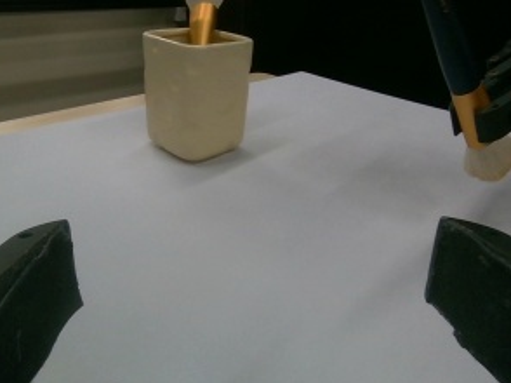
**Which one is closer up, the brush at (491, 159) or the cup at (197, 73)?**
brush

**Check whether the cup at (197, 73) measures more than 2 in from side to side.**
yes

